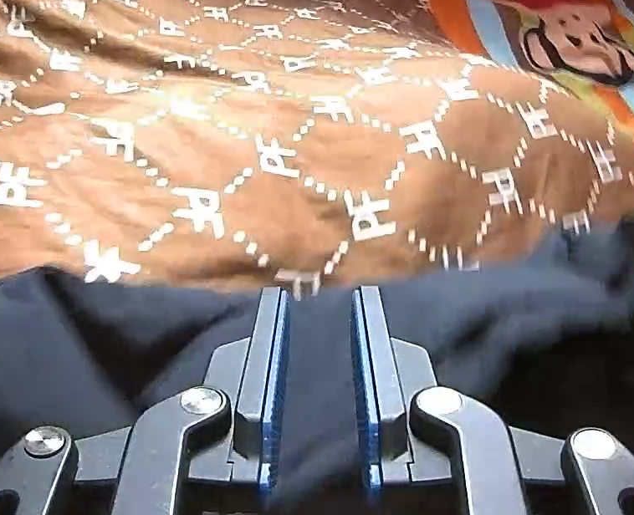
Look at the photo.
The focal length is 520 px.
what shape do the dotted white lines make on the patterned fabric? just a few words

a diamond-like lattice

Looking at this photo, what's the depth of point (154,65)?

approximately 40.1 cm

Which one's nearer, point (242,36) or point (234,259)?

point (234,259)

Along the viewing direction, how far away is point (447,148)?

approximately 34.9 cm

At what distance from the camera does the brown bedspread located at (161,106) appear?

approximately 33.3 cm

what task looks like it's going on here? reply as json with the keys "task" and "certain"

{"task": "handling or picking up dark fabric with a gripper", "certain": false}

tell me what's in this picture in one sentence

an open two-jaw gripper is over some dark navy cloth, with an orange-brown patterned fabric spread out behind it and a colorful print in the top right corner.

